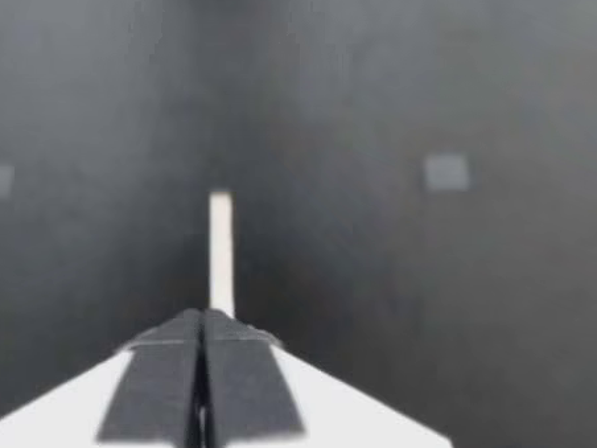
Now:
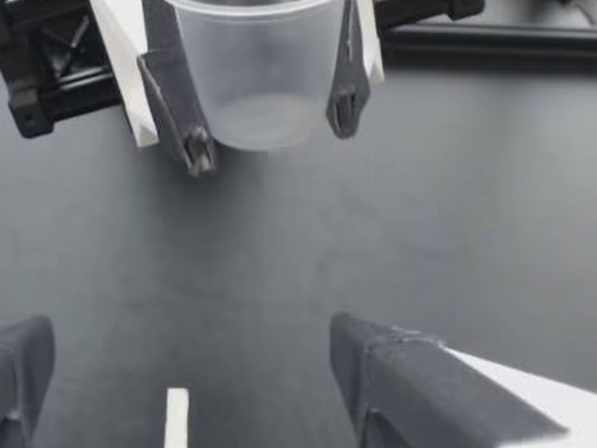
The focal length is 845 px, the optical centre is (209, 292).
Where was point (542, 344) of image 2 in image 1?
[577, 127]
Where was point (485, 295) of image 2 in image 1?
[524, 75]
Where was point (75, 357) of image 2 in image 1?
[121, 161]
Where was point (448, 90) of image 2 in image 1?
out of view
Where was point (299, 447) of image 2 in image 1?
[336, 244]
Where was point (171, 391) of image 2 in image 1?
[213, 199]
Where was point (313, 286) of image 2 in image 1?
[350, 72]
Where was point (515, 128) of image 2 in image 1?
out of view
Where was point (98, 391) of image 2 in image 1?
[145, 196]
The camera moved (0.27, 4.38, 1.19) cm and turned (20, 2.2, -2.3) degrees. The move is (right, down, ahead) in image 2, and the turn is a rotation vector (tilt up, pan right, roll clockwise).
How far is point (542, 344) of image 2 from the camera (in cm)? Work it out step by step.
Same point in image 1: (577, 127)
Lens distortion: small
Without the rotation = (577, 127) rotated by (-20, -2.2, 2.3) degrees = (538, 439)
Shift in y = 439 - 344 = 95 px
Pixels from centre = 439 - 292 = 147 px
Depth = (focal length * move down - pixels from centre * move ahead) / shift = (845 * 4.38 - 147 * 1.19) / 95 = (3701.1 - 174.93) / 95 = 3526.17 / 95 = 37.1 cm
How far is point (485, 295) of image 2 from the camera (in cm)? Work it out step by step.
Same point in image 1: (524, 75)
Lens distortion: small
Without the rotation = (524, 75) rotated by (-20, -2.2, 2.3) degrees = (482, 387)
Shift in y = 387 - 295 = 92 px
Pixels from centre = 387 - 292 = 95 px
Depth = (focal length * move down - pixels from centre * move ahead) / shift = (845 * 4.38 - 95 * 1.19) / 92 = (3701.1 - 113.05) / 92 = 3588.05 / 92 = 39.0 cm
